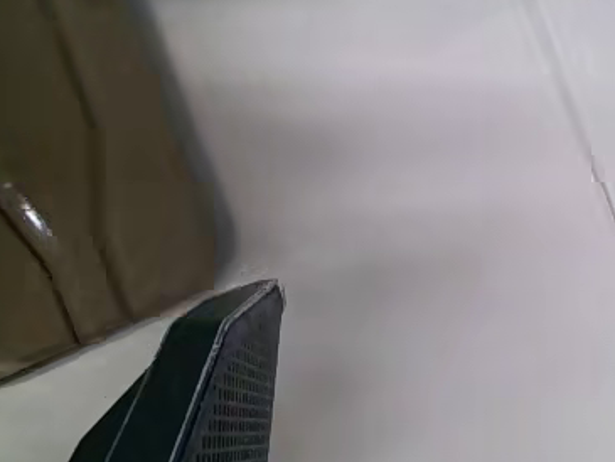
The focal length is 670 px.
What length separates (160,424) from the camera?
0.065 metres

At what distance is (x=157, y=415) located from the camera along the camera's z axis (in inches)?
2.59

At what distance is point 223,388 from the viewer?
73 mm

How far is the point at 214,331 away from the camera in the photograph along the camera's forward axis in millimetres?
76

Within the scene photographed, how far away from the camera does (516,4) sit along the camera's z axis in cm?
34.5

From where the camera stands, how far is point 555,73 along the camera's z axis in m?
0.340

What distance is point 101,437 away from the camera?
6.5 cm
